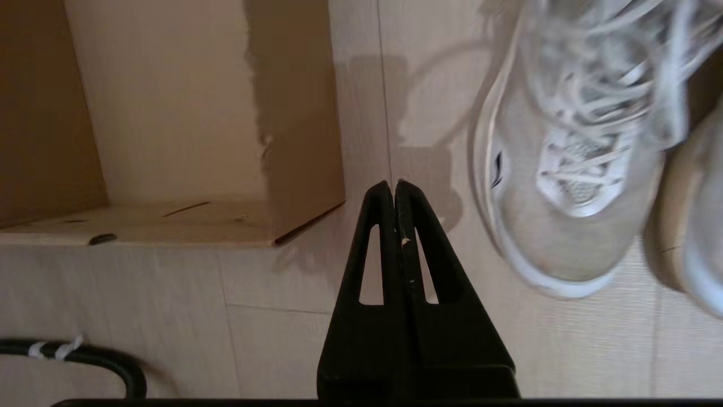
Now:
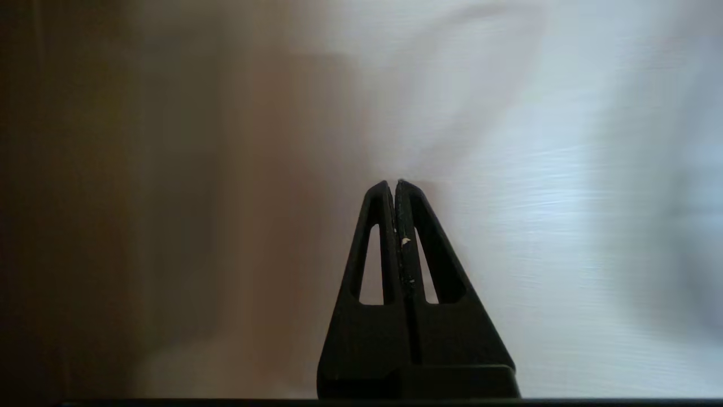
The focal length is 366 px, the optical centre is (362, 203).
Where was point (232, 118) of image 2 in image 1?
[237, 152]
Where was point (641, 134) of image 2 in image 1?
[465, 146]
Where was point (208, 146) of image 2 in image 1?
[225, 169]
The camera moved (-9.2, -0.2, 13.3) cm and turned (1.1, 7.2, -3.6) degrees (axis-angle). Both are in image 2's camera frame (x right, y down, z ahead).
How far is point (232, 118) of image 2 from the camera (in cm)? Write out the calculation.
Match in image 1: (237, 152)
Lens distortion: small
Corrected for the turn = (237, 152) rotated by (-1.1, -7.2, 3.6) degrees = (187, 147)
Parallax in x = 187 - 232 = -45 px
Pixels from centre = 187 - 362 = -175 px
Depth = (focal length * move right - pixels from centre * move ahead) / parallax = (366 * (-9.2) - (-175) * 13.3) / (-45) = (-3367.2 - (-2327.5)) / (-45) = -1039.7 / (-45) = 23.1 cm
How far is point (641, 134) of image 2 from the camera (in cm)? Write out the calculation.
Match in image 1: (465, 146)
Lens distortion: small
Corrected for the turn = (465, 146) rotated by (-1.1, -7.2, 3.6) degrees = (420, 160)
Parallax in x = 420 - 641 = -221 px
Pixels from centre = 420 - 362 = 58 px
Depth = (focal length * move right - pixels from centre * move ahead) / parallax = (366 * (-9.2) - 58 * 13.3) / (-221) = (-3367.2 - 771.4) / (-221) = -4138.6 / (-221) = 18.7 cm
